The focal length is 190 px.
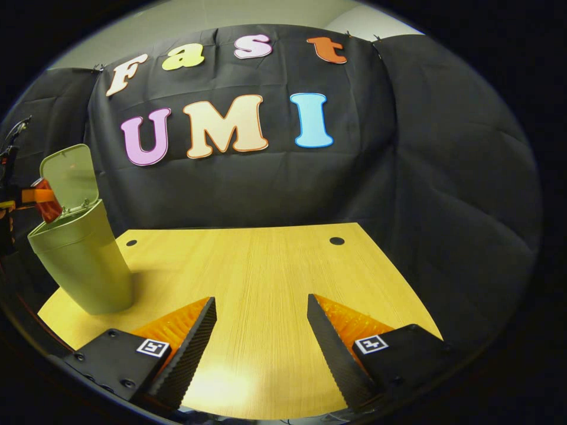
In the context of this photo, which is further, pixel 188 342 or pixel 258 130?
pixel 258 130

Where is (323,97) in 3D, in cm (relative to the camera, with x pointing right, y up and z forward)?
(19.7, 58.3, 71.2)

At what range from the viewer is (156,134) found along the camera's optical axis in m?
0.690

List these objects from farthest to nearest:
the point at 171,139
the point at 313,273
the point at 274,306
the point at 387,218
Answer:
the point at 387,218, the point at 171,139, the point at 313,273, the point at 274,306

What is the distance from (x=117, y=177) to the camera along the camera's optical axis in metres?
0.707

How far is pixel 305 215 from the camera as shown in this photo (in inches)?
34.05

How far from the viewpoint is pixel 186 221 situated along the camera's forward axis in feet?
2.714

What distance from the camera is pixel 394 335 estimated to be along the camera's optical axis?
7.0 cm

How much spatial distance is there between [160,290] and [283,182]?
2.118ft

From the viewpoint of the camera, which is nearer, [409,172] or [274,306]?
[274,306]

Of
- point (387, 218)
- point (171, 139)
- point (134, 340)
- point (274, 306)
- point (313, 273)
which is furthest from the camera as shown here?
point (387, 218)

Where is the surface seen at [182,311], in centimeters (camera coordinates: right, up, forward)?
(-6.9, -7.8, 10.6)

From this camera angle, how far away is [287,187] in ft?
2.691

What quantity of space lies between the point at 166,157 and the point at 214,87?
42.8 cm

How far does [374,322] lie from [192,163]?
859 millimetres

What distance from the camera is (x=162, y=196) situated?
2.558ft

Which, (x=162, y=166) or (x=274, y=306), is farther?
(x=162, y=166)

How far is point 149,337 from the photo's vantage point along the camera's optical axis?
65 mm

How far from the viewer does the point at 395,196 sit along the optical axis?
87.7 centimetres

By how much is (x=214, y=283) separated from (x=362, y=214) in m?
0.741

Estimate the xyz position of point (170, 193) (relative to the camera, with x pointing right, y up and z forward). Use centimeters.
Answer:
(-50.7, 11.0, 78.1)

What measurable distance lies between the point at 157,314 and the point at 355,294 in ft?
1.548

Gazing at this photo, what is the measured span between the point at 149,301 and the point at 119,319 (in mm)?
106
